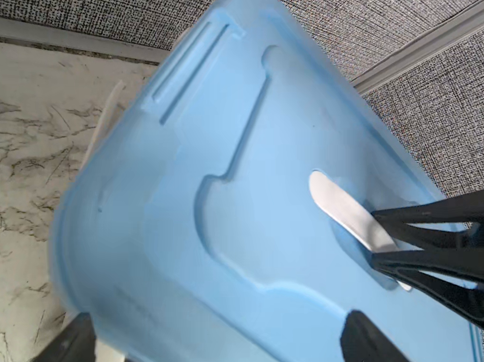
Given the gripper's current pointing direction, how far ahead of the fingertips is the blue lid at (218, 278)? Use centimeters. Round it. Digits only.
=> 3
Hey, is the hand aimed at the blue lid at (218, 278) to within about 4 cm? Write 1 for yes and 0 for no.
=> 1
